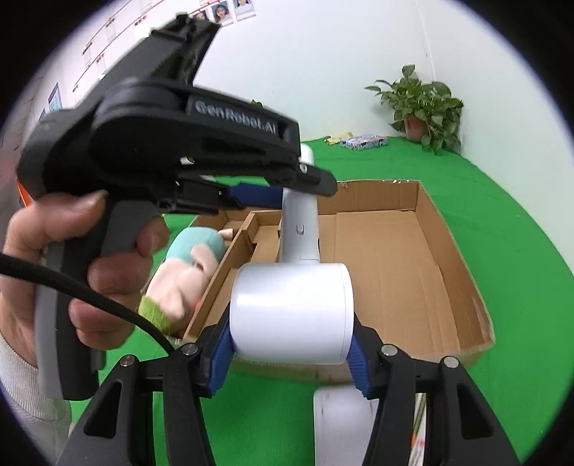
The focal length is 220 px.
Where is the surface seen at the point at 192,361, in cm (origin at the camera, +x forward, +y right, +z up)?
(6.8, -3.6, -4.2)

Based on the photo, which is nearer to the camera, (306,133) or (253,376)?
(253,376)

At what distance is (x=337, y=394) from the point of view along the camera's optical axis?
0.165m

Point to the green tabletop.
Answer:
(502, 200)

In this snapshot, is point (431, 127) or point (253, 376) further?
point (431, 127)

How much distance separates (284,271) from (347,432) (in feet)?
0.518

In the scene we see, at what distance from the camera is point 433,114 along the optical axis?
0.580m

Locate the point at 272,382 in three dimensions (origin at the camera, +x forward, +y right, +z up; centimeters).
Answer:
(20.4, -1.8, -14.5)

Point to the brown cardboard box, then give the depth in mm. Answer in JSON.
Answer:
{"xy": [462, 272], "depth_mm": 186}

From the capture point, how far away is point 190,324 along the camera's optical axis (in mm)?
213

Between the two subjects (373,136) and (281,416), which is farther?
(373,136)

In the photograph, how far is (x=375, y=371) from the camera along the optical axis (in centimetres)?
6.7

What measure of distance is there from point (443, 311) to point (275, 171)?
0.811 feet

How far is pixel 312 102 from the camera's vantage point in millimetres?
879

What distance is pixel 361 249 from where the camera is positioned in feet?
1.074

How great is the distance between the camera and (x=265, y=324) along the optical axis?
9.2 centimetres

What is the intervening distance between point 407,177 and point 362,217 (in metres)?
0.255

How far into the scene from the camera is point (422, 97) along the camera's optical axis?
572mm

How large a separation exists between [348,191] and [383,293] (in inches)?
8.12
